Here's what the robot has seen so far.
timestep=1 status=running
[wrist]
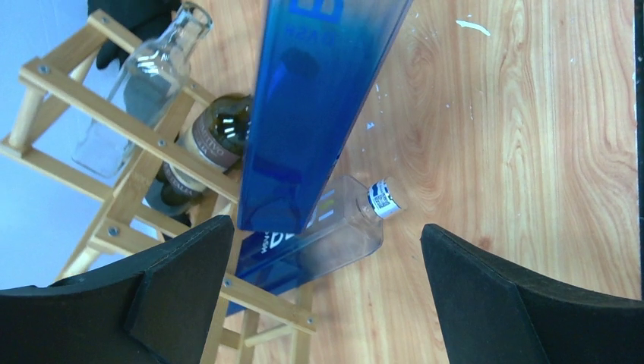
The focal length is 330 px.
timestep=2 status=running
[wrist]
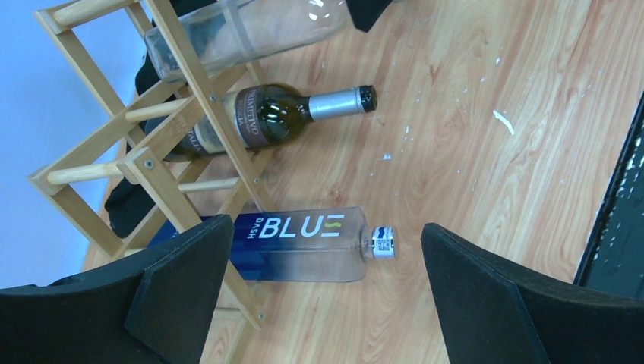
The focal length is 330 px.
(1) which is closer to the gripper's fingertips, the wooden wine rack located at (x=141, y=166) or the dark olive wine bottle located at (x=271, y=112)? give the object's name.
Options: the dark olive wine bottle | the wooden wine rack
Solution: the wooden wine rack
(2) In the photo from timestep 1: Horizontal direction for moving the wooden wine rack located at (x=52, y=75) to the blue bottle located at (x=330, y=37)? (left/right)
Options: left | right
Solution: right
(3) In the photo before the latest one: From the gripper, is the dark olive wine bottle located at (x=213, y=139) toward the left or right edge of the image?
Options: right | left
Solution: left
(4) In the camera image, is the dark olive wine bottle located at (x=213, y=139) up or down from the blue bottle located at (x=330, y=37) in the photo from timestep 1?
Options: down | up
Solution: down
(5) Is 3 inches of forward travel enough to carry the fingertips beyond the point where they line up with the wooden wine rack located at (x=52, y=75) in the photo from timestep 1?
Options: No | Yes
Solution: No
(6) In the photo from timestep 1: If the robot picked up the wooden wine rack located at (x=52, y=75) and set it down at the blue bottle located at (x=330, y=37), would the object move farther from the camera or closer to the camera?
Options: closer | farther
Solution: closer
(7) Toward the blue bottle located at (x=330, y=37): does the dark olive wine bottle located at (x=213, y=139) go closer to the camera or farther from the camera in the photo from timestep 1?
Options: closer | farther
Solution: closer
